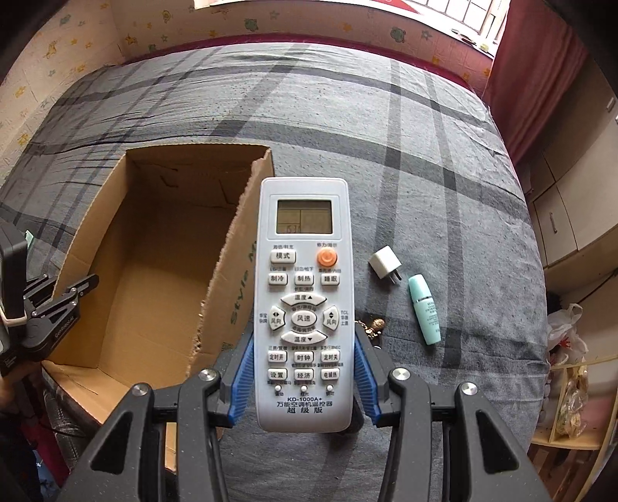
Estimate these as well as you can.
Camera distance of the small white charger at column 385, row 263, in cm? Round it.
27 cm
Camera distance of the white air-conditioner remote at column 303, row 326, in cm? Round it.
10 cm
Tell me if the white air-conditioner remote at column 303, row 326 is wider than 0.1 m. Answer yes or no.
No
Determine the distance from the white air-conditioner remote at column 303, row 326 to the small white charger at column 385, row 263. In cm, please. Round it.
20 cm
